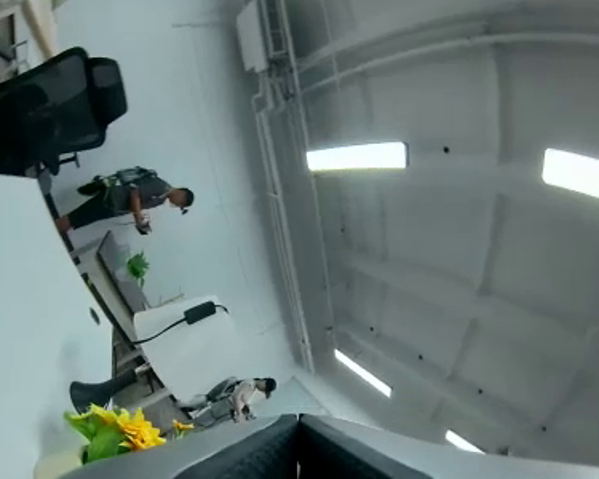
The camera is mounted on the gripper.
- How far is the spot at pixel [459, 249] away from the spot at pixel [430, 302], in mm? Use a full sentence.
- The segment joining the spot at pixel [459, 249] and the spot at pixel [430, 302] has a length of 909 millimetres.
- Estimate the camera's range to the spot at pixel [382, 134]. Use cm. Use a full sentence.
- The distance from the camera to the spot at pixel [382, 134] is 286 centimetres.
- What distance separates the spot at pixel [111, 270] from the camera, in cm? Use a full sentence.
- From the viewpoint of this photo, the spot at pixel [111, 270] is 121 centimetres away.
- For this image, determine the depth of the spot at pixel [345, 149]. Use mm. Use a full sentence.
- The range from the camera to the spot at pixel [345, 149] is 2298 millimetres.
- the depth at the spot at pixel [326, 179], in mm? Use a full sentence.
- From the lens, the spot at pixel [326, 179] is about 3871 millimetres away.
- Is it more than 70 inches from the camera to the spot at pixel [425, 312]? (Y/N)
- Y.
